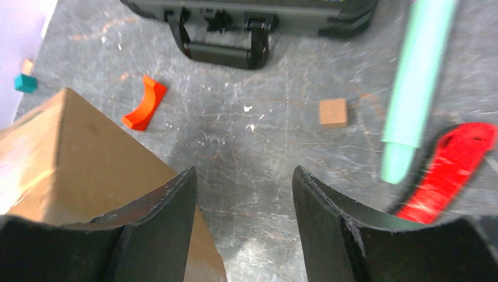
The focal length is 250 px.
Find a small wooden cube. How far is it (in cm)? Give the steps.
Pixel: (332, 107)
Edge pixels: (332, 99), (333, 127)
Span in pixels = √((333 - 332)² + (127 - 99)²) = 28 px
True span ≈ 2.8 cm
Depth = focal length · true span / span in pixels = 250 · 2.8 / 28 = 25.0 cm
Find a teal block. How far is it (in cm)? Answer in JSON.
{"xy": [24, 81], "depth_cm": 48.7}
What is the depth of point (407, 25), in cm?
25.9
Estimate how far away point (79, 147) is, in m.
0.171
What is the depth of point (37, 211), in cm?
11.9
